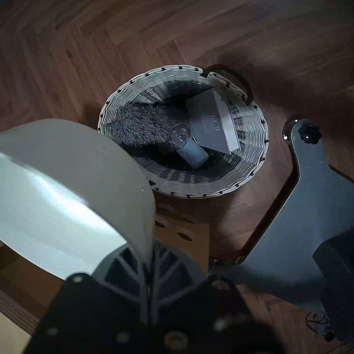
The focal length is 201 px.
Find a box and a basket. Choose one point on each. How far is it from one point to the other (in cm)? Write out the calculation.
Box: at (216, 120), depth ≈ 48.8 cm
Basket: at (256, 152), depth ≈ 46.8 cm
Gap across the image ≈ 12.4 cm
Depth gap = 48.8 - 46.8 = 2.0 cm
Straight-line distance = √(gap across the image² + depth gap²) = √(12.4² + 2.0²) = 12.6 cm
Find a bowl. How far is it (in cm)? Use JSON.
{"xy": [47, 191], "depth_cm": 16.4}
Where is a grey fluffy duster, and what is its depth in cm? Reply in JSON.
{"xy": [145, 123], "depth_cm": 57.1}
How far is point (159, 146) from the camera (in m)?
0.746
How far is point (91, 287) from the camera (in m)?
0.074
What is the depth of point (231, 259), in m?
0.858
